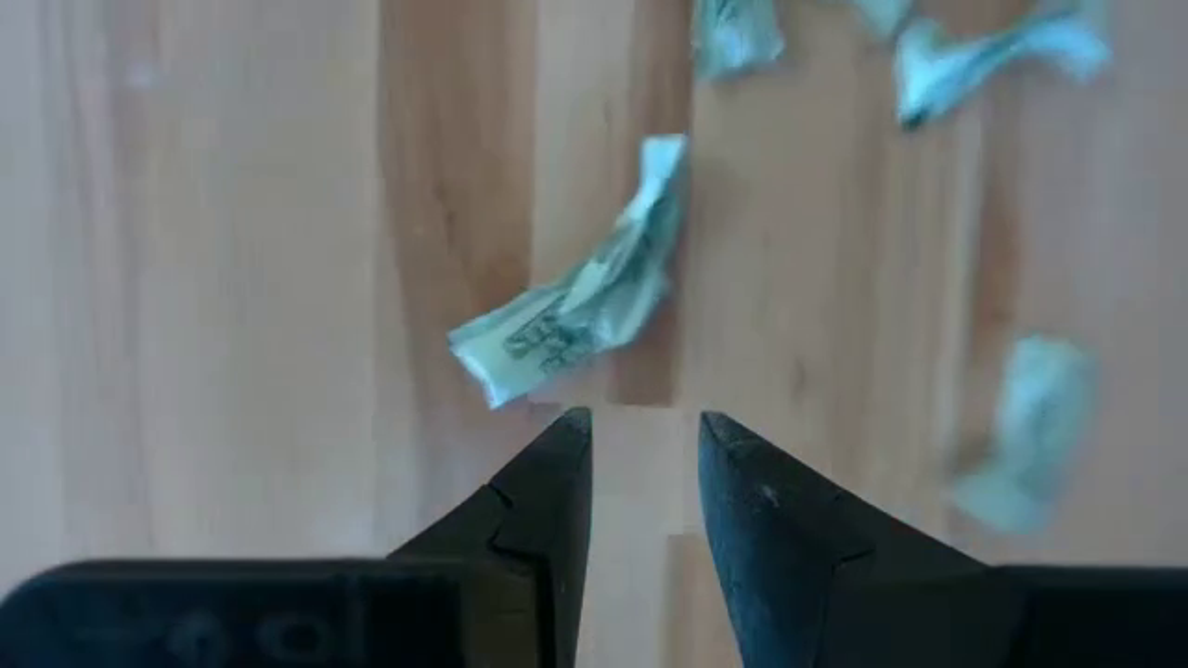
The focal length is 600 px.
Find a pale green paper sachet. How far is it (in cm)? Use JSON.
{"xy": [580, 316], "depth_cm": 16.8}
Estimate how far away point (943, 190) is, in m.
0.180
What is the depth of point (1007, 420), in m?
0.189
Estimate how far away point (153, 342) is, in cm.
16.8
